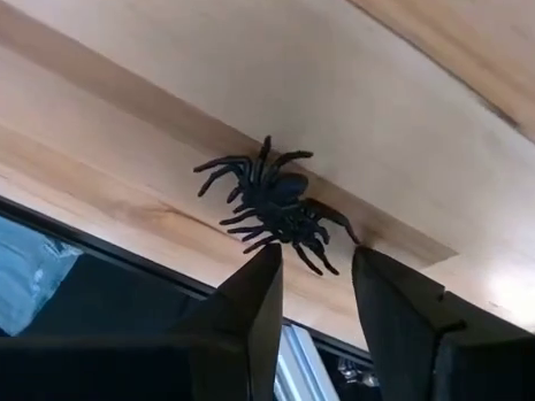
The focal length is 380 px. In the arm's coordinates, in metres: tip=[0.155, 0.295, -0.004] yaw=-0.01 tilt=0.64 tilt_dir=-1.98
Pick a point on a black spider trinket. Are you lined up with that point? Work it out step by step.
Black spider trinket: pixel (281, 209)
Where the gripper would land if lowered vertically: (326, 252)
Error right in the picture ~ -0.012 m
Error up in the picture ~ 0.019 m
Picture right, in the arm's axes = (cos(yaw), sin(yaw)) = (cos(-0.01), sin(-0.01)) = (1.000, -0.010)
Picture up, in the arm's axes = (-sin(yaw), cos(yaw)) = (0.010, 1.000)
Move = error right * picture right + error up * picture up = -0.012 * (1.000, -0.010) + 0.019 * (0.010, 1.000) = (-0.012, 0.019) m
Target = tip + move = (0.155, 0.295) + (-0.012, 0.019) = (0.143, 0.314) m
Length of the move = sqrt((-0.012)**2 + 0.019**2) = 0.022 m
Lined up (within 0.02 m)? 0.022 >= 0.02, so no
